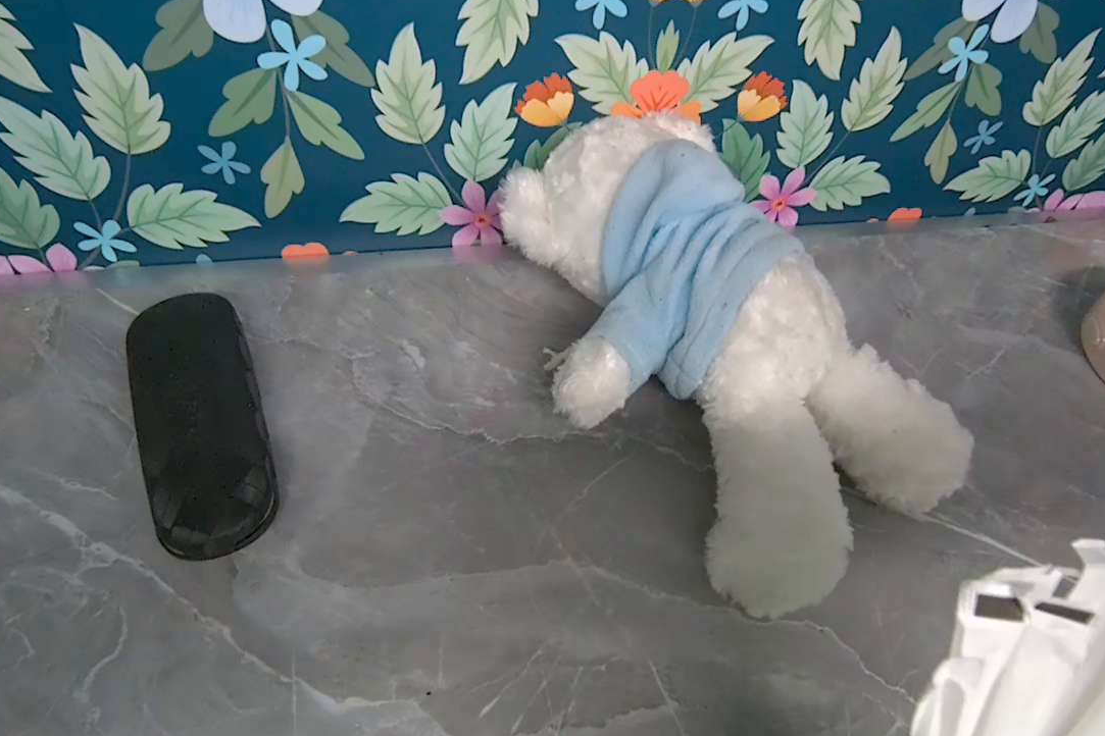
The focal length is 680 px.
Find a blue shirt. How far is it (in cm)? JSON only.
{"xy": [690, 244], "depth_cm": 37.6}
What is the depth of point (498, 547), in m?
0.377
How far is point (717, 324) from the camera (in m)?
0.366
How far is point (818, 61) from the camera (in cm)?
47.0
